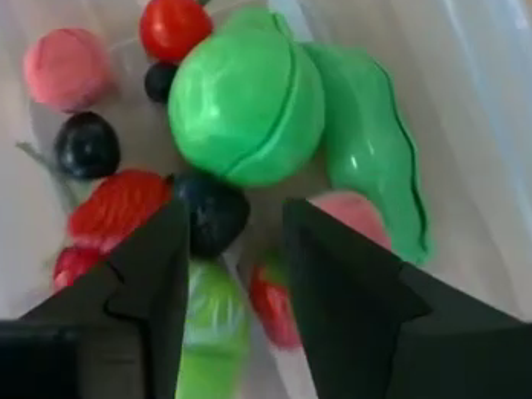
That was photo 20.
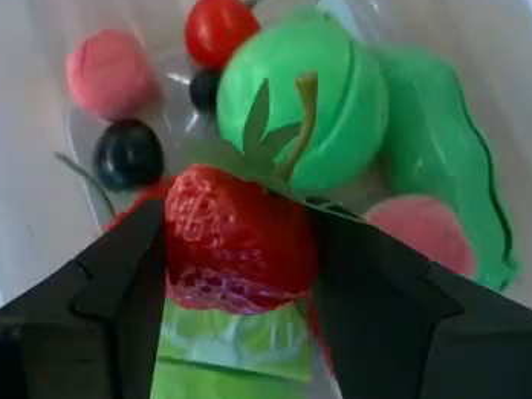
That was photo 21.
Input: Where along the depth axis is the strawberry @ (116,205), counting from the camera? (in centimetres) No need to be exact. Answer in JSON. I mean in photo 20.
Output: {"estimate_cm": 16}
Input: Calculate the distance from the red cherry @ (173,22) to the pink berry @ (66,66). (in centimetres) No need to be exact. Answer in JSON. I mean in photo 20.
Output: {"estimate_cm": 4}
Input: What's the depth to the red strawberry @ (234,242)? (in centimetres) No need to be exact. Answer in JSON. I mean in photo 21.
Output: {"estimate_cm": 9}
